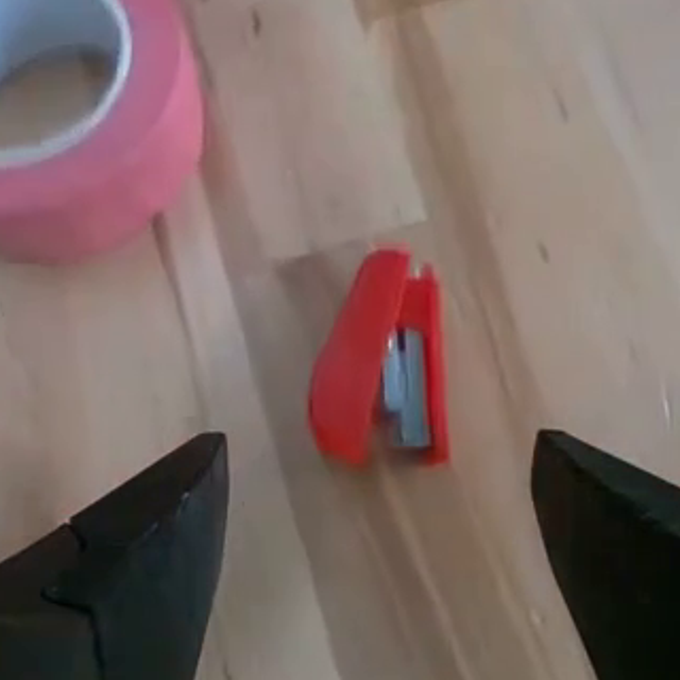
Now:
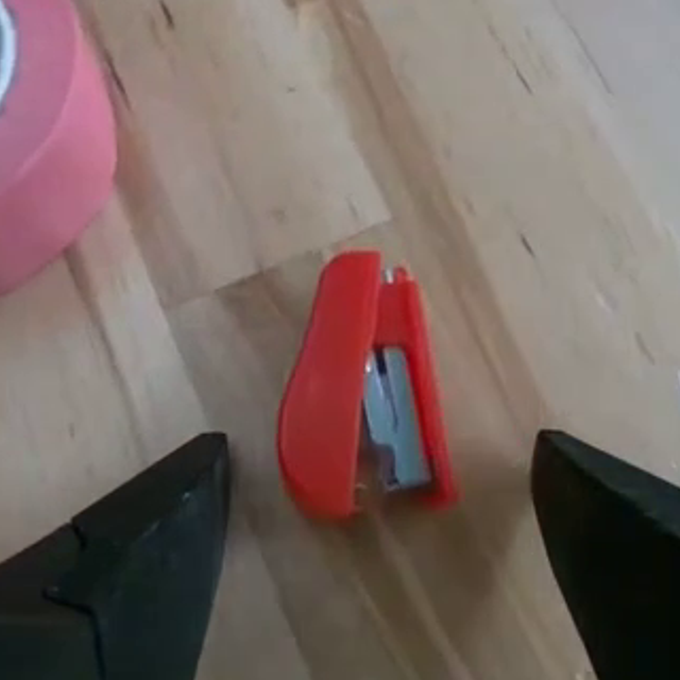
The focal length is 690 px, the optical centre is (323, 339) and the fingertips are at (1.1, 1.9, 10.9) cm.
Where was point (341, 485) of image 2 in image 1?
[356, 439]
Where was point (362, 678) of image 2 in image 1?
[355, 597]
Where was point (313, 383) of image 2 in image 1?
[341, 355]
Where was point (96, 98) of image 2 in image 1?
[196, 97]
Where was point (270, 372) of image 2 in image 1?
[310, 341]
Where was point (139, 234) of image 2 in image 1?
[214, 212]
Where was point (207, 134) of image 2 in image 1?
[279, 129]
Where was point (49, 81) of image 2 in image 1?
[155, 88]
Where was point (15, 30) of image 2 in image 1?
[132, 42]
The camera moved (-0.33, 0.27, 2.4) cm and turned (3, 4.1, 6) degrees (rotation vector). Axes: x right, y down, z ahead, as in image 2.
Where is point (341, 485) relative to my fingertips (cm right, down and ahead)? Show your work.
Same point in image 1: (356, 439)
Lens distortion: small
Without the rotation = (356, 439) rotated by (-3, -4.1, -6) degrees = (319, 475)
Parallax in x = 319 - 341 = -22 px
Pixels from centre = 319 - 323 = -4 px
Depth = (focal length · move right - pixels from centre · move ahead) / parallax = (690 · (-0.33) - (-4) · 2.4) / (-22) = (-227.7 - (-9.6)) / (-22) = -218.1 / (-22) = 9.9 cm
Right of the camera = (x - centre x) · depth / focal length = (341 - 323) · 9.9 / 690 = 0.3 cm
Down from the camera = (y - centre y) · depth / focal length = (485 - 339) · 9.9 / 690 = 2.1 cm
From the fingertips = (right, down, depth) - fingertips = (0.3, 2.1, 9.9) - (1.1, 1.9, 10.9) = (-0.8, 0.2, -1.0) cm
Between the fingers? yes
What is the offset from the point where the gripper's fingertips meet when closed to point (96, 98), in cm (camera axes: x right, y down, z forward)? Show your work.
Same point in image 1: (196, 97)
Lens distortion: small
Without the rotation = (196, 97) rotated by (-3, -4.1, -6) degrees = (124, 150)
Parallax in y = 150 - 98 = 52 px
Pixels from centre = 150 - 339 = -189 px
Depth = (focal length · move down - pixels from centre · move ahead) / parallax = (690 · 0.27 - (-189) · 2.4) / 52 = (186.3 - (-453.6)) / 52 = 639.9 / 52 = 12.3 cm
Right of the camera = (x - centre x) · depth / focal length = (96 - 323) · 12.3 / 690 = -4.0 cm
Down from the camera = (y - centre y) · depth / focal length = (98 - 339) · 12.3 / 690 = -4.3 cm
From the fingertips = (right, down, depth) - fingertips = (-4.0, -4.3, 12.3) - (1.1, 1.9, 10.9) = (-5.1, -6.2, 1.4) cm
Between the fingers? no
